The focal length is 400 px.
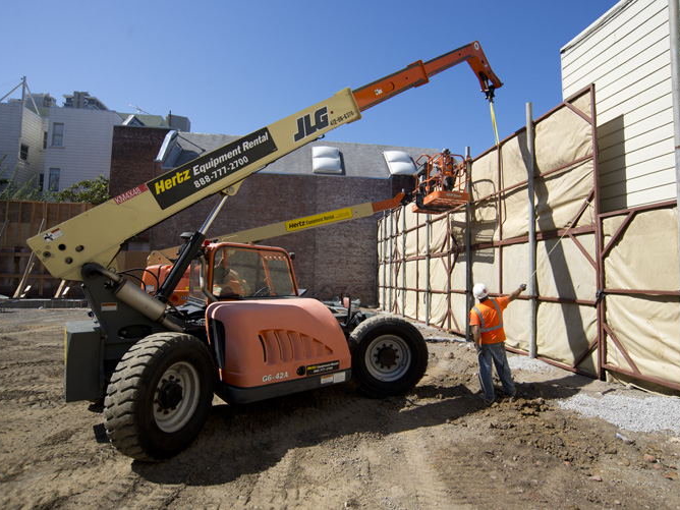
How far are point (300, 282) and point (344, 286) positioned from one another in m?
2.49

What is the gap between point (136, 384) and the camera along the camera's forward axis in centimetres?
358

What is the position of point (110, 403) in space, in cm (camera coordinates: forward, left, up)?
(357, 201, -131)

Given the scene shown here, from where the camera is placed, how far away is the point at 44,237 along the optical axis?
13.8ft

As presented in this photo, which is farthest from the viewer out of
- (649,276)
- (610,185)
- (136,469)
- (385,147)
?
(385,147)

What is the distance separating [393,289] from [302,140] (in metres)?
12.5

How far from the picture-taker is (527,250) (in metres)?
8.22

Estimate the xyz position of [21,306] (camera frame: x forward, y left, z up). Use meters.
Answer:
(19.00, 14.76, -2.41)

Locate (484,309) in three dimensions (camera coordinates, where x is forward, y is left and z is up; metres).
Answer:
(5.64, -2.06, -0.78)

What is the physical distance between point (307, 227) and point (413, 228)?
18.0 feet

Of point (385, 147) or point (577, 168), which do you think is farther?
point (385, 147)

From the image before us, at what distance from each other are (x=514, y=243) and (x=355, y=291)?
46.2 feet

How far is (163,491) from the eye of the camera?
3.38 m

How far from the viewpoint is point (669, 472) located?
3.51 metres

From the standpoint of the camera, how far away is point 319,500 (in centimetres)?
329

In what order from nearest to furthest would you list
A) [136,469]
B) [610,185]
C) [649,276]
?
[136,469], [649,276], [610,185]

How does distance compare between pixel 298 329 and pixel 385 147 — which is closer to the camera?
pixel 298 329

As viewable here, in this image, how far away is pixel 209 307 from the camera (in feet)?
15.3

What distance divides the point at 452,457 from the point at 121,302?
12.5ft

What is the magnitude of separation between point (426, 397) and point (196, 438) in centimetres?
320

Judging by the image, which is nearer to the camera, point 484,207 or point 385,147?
point 484,207

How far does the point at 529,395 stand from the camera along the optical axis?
5.62m

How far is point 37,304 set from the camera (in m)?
19.2
